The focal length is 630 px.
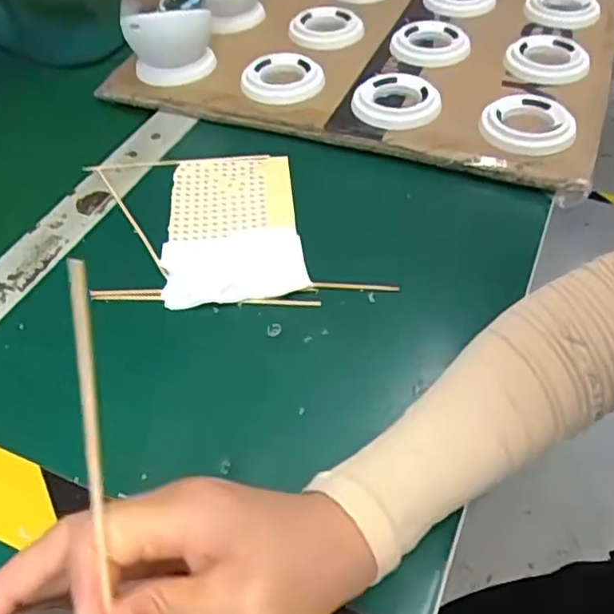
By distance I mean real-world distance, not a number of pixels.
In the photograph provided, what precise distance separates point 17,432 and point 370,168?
1.043ft

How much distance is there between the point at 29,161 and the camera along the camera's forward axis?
29.23 inches

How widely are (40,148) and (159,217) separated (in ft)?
1.133

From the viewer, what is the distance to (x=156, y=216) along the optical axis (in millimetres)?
458

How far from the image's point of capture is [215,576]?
0.211 m

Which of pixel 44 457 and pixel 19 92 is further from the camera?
pixel 19 92

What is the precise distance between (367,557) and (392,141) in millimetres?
352

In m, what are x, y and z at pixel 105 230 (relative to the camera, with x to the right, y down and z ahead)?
(-0.148, -0.056, 0.461)

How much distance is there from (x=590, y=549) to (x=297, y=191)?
981 millimetres

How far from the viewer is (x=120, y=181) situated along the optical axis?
0.499m

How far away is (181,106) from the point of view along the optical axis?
0.565m

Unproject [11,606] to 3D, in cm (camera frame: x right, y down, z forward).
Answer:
(-10.1, 10.2, 21.5)

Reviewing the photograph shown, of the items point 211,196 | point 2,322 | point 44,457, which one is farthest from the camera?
point 211,196

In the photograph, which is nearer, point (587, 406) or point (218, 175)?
point (587, 406)

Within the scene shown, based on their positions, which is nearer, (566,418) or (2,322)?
(566,418)

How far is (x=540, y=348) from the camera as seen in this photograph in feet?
0.975

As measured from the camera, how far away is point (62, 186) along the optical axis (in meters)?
0.747

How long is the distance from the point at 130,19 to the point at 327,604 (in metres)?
0.509

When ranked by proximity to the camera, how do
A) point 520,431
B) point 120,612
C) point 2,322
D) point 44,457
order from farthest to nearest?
point 2,322 → point 44,457 → point 520,431 → point 120,612

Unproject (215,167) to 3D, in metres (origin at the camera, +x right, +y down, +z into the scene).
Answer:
(-0.073, -0.112, 0.501)

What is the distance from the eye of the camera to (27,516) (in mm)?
311

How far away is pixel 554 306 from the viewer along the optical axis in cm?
31.3

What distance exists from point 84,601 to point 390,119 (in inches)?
16.45
